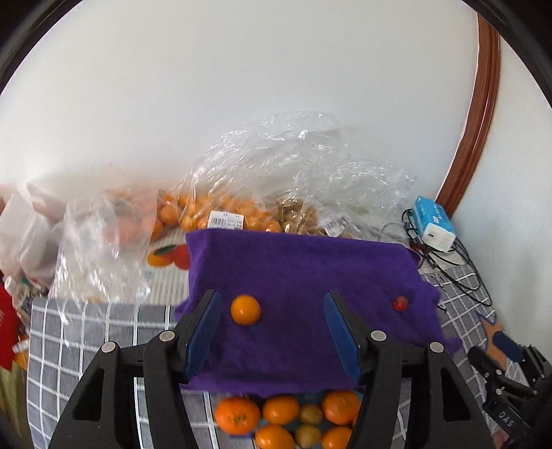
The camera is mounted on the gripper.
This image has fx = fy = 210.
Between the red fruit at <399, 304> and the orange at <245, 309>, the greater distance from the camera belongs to the red fruit.
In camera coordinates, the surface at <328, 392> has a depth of 0.172 metres.
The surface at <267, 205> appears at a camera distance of 0.358 metres.
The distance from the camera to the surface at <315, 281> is 0.293 metres.
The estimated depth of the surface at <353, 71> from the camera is 0.276 metres.
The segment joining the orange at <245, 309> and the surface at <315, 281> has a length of 0.117 metres.
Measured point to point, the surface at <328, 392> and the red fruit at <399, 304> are 0.165 metres apart.
